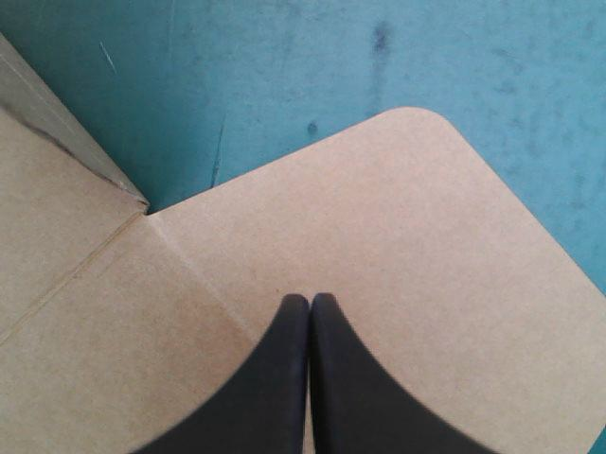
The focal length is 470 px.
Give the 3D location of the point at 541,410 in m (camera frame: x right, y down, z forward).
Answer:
(0.081, 0.070, 0.161)

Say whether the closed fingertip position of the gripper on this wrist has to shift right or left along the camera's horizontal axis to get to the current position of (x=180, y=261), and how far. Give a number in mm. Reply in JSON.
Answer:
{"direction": "left", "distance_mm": 45}

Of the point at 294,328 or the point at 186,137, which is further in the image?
the point at 186,137

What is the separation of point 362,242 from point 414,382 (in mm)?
52

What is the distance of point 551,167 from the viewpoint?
6.15 inches

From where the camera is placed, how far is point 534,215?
157mm

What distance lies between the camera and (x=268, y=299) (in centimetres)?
16.5

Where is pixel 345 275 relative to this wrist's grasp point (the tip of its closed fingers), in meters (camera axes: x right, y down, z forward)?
(0.014, -0.007, 0.040)

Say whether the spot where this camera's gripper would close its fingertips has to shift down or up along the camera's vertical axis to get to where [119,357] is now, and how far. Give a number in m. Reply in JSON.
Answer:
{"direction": "down", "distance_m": 0.023}

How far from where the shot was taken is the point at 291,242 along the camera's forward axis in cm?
16.3

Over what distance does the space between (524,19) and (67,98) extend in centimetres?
15.7

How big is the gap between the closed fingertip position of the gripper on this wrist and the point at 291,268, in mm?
43

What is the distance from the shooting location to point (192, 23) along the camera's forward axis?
162mm

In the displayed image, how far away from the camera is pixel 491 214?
0.158 m

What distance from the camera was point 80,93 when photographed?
0.545ft

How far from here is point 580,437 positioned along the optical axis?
160 mm

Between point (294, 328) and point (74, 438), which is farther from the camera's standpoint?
point (74, 438)

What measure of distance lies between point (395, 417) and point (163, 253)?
11.7cm

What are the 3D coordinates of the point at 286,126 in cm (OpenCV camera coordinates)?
(-0.5, -2.7, 16.2)

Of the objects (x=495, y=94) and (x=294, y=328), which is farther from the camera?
(x=495, y=94)

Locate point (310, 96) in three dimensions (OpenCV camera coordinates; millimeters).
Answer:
(3, -37, 160)

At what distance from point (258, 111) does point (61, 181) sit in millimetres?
75

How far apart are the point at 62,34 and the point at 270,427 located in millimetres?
156

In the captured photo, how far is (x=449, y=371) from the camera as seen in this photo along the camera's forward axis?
16.2 cm

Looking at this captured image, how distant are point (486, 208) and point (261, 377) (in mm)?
107
